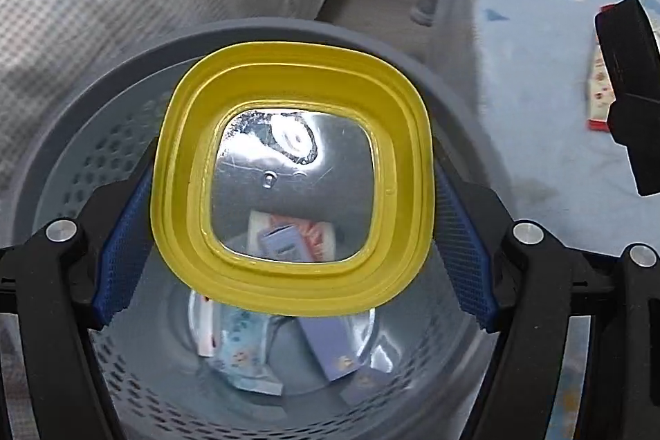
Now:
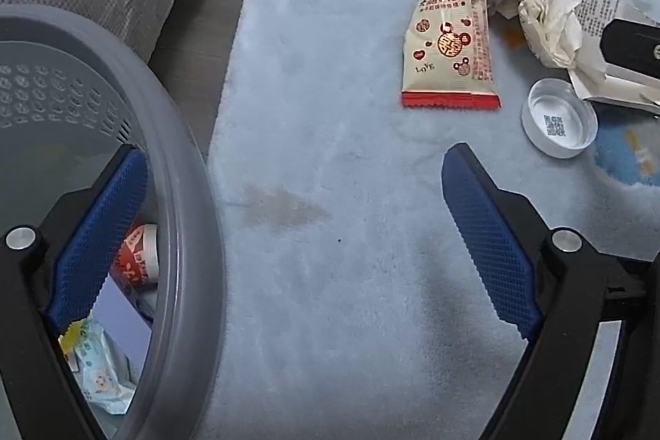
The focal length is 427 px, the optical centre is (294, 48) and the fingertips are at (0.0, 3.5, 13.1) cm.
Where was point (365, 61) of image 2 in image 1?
[565, 99]
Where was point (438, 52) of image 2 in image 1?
[610, 96]
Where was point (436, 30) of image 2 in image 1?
[608, 80]
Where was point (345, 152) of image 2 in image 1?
[563, 157]
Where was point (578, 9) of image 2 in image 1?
out of view
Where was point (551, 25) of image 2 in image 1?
out of view
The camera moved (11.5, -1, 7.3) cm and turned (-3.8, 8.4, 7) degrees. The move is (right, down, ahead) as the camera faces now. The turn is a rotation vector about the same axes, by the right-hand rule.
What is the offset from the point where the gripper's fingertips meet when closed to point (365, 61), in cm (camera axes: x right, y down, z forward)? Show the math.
In image 1: (565, 99)
Lens distortion: too large to triangulate
Depth by eye ≈ 20.0 cm
Right of the camera = (x − centre x) × depth ÷ focal length = (365 − 294) × 20.0 ÷ 427 = 3.3 cm
Down from the camera = (y − centre y) × depth ÷ focal length = (61 − 48) × 20.0 ÷ 427 = 0.6 cm
From the fingertips = (right, down, depth) − fingertips = (3.3, 0.6, 20.0) − (0.0, 3.5, 13.1) = (3.3, -2.9, 6.9) cm
Between the fingers? no
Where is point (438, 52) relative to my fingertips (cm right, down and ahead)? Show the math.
In image 1: (610, 96)
Lens distortion: too large to triangulate
Depth by eye ≈ 18.9 cm
Right of the camera ≈ 6.7 cm
Down from the camera ≈ 0.2 cm
From the fingertips = (right, down, depth) − fingertips = (6.7, 0.2, 18.9) − (0.0, 3.5, 13.1) = (6.7, -3.3, 5.8) cm
Between the fingers? no
